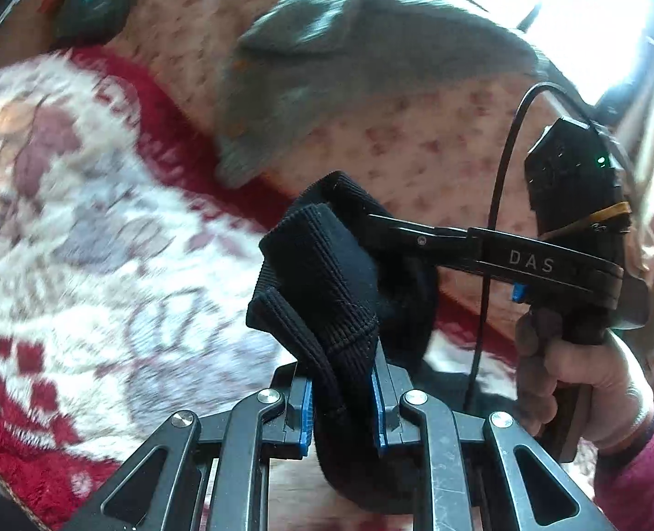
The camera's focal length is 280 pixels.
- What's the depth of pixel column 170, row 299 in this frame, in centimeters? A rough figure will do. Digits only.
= 21
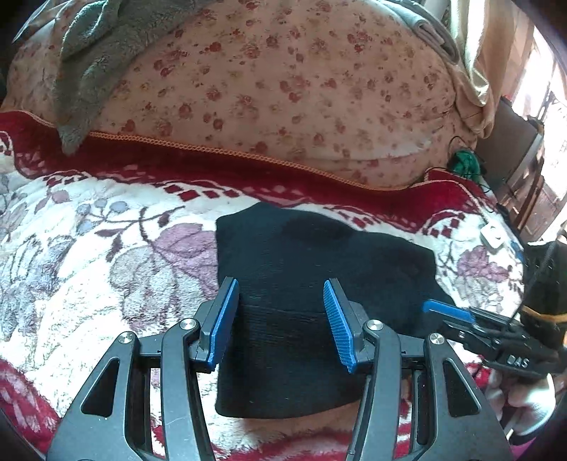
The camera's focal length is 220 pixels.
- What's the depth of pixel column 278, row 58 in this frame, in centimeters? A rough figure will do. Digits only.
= 33
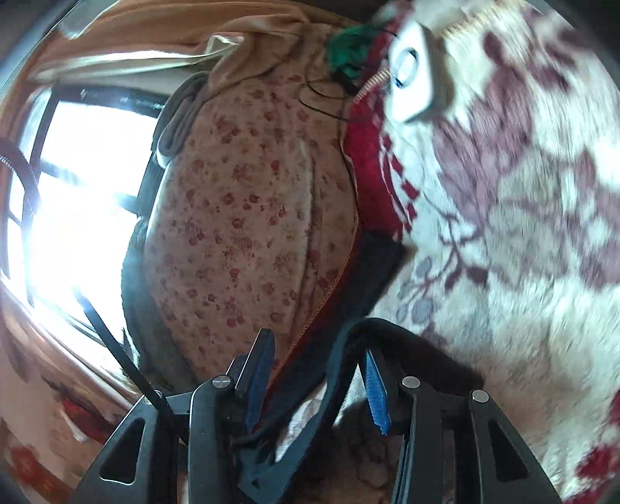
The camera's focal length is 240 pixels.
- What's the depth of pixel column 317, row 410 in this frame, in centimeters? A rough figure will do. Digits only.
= 27
